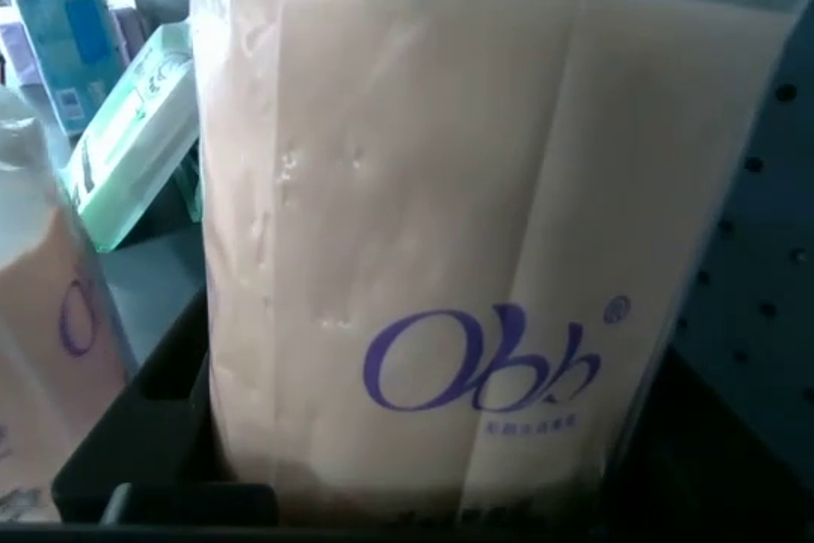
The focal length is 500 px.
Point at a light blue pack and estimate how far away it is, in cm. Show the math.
Pixel: (68, 24)
Opposite edges: (39, 70), (117, 41)
Size in pixels = √((117 − 39)² + (70 − 41)²) = 83 px
True size ≈ 9.8 cm
Depth = focal length × true size / size in pixels = 500 × 9.8 / 83 = 59.0 cm
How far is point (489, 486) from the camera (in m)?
0.07
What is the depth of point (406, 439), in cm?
6.7
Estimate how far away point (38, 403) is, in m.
0.12
